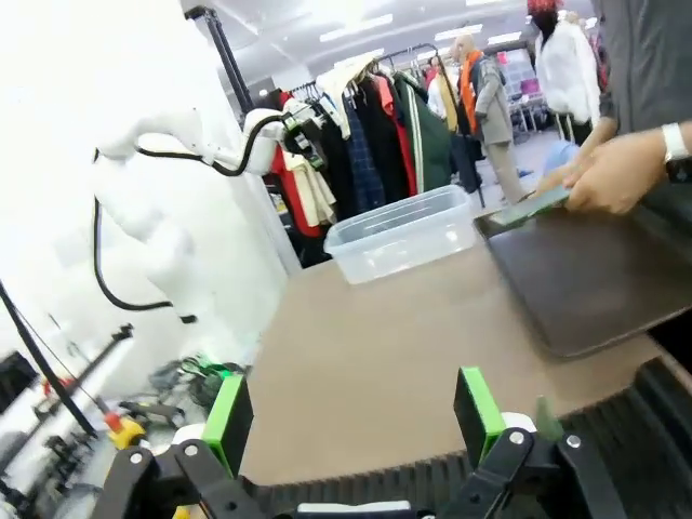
The spot at [624, 261] vs the spot at [202, 65], which is nearer the lens?
the spot at [624, 261]
For the log: distance between the spot at [460, 346] and the spot at [110, 152] in m?
0.894 meters
The spot at [460, 346] and the spot at [311, 341]: which of them is farther from the lens?
the spot at [311, 341]
Along the optical axis, what's the offset from the spot at [366, 220] to the spot at [213, 211] in m?
1.019 meters
How far does the spot at [110, 152] lie from the point of view of this shot in m?
0.813 meters
